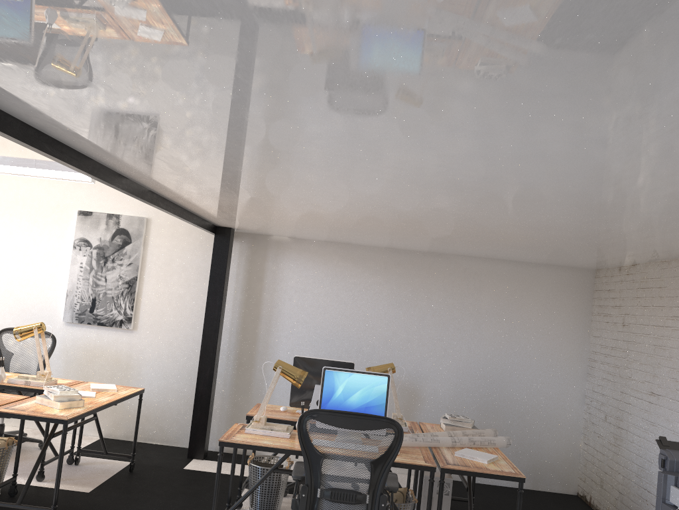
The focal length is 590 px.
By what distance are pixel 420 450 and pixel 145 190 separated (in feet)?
8.35

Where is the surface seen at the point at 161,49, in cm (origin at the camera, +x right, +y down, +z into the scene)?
(-47, -56, 154)

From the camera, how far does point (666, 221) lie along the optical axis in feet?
10.2

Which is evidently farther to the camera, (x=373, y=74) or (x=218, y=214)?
(x=218, y=214)

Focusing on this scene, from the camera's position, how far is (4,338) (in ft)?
18.7

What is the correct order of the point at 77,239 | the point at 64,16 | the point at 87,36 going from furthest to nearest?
the point at 77,239 > the point at 87,36 > the point at 64,16

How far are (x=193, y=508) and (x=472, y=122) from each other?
3781 mm

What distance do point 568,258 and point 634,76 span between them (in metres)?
4.17

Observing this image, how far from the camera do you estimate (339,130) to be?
2.10m

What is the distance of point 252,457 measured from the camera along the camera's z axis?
4.53 meters

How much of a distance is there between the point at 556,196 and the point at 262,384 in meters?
4.09

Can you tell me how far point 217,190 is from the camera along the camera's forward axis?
3.69 m

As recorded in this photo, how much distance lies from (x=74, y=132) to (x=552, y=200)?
88.2 inches

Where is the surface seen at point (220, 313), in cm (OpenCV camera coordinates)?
(-117, 48, 579)

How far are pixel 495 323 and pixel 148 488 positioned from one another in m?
3.62

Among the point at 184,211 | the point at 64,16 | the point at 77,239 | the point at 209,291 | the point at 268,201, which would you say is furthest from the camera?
the point at 77,239

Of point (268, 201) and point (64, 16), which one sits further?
point (268, 201)

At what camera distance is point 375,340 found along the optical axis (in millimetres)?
6085

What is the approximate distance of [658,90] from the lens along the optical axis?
1.46m

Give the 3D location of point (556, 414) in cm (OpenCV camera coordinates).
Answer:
(221, 152, 598)

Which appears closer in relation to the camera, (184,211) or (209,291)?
(184,211)

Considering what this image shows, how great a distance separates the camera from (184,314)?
617 centimetres

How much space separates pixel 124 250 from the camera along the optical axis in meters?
6.19
